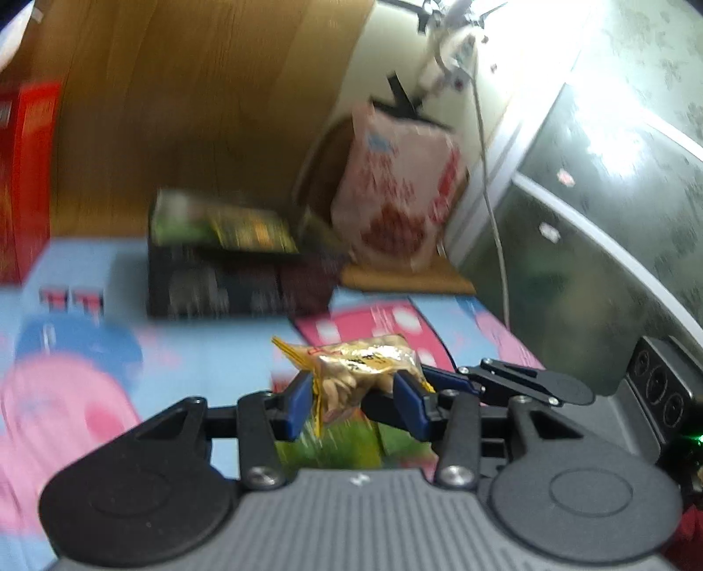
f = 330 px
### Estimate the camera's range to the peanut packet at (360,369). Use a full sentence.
From the lens, the peanut packet at (360,369) is about 153 millimetres away.

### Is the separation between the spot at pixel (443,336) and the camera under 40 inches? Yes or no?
yes

